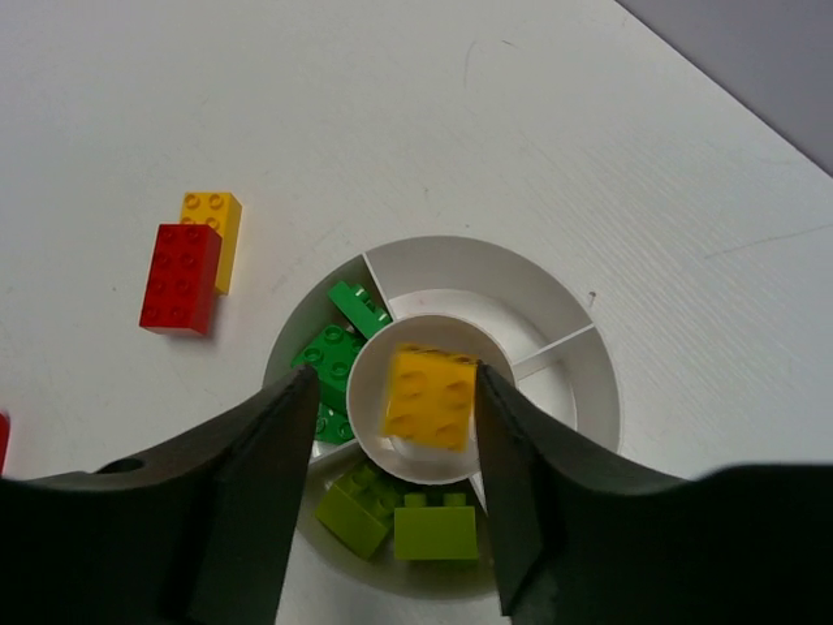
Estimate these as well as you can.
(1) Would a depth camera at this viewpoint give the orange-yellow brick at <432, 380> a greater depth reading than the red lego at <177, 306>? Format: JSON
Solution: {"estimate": "no"}
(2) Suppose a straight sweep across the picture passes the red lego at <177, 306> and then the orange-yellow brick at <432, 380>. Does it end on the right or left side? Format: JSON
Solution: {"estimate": "right"}
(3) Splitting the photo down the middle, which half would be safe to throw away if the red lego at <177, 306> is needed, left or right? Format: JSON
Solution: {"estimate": "right"}
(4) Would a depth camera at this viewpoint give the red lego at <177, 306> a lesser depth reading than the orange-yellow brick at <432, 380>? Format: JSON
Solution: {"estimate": "no"}
